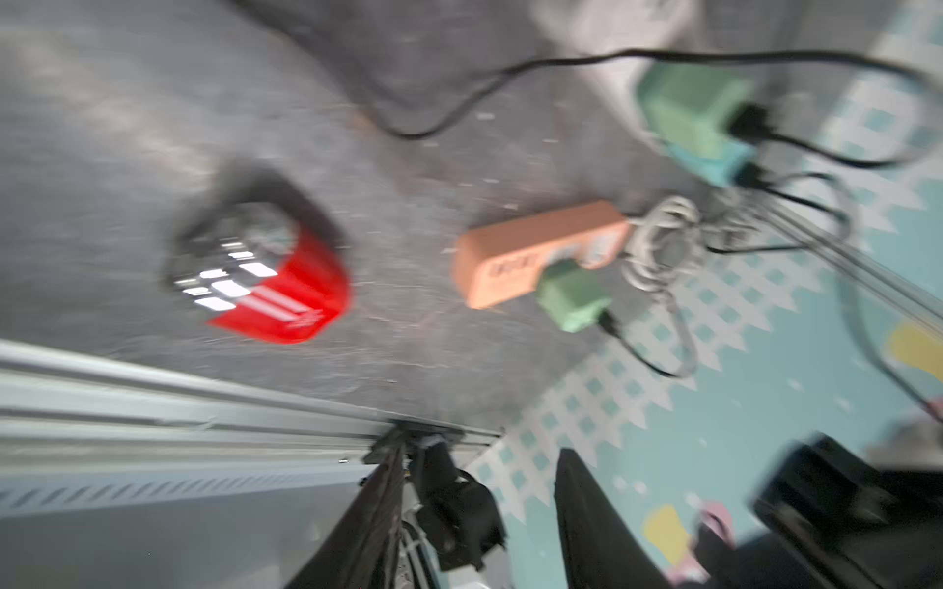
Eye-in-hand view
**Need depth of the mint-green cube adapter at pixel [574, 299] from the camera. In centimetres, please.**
24.1 centimetres

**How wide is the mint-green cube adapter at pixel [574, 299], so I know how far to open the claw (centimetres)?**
5.4 centimetres

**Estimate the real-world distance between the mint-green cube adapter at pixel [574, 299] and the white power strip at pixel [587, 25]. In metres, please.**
0.154 metres

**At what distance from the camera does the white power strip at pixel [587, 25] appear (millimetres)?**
140 millimetres

